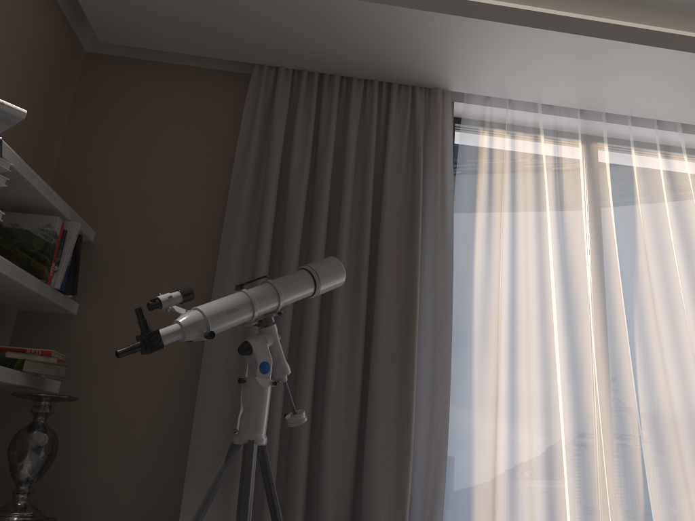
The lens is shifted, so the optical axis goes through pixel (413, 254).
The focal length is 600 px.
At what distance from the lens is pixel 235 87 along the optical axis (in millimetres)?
2969

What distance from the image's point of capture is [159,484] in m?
2.38

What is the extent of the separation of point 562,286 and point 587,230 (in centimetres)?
35

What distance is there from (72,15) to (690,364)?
10.8 feet

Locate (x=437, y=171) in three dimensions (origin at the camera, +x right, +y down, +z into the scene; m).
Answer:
(0.12, -0.40, 2.87)

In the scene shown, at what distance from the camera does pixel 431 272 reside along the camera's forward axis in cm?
270

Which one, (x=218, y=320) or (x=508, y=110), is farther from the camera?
(x=508, y=110)

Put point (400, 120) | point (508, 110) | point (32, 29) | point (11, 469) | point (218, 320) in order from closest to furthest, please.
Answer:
point (218, 320) < point (11, 469) < point (32, 29) < point (400, 120) < point (508, 110)

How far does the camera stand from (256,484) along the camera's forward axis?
236 cm

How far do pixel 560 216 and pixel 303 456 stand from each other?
1.66m

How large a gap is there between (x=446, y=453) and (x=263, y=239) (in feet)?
3.91

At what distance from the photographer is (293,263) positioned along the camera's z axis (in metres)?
2.58

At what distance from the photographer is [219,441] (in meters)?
2.36

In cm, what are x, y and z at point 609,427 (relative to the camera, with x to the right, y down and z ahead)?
(90, 79, 275)

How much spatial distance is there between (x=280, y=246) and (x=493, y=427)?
1239mm

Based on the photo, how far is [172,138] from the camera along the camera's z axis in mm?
2833

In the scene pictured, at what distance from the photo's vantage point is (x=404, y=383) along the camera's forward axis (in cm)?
246

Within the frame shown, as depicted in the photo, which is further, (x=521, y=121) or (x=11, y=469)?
(x=521, y=121)

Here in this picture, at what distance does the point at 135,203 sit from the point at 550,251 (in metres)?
1.93

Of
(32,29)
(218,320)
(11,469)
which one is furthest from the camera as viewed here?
(32,29)

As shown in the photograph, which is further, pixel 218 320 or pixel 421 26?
pixel 421 26

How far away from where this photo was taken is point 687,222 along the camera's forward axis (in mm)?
3083

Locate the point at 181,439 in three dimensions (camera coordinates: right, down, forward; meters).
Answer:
(-0.95, 0.76, 2.45)
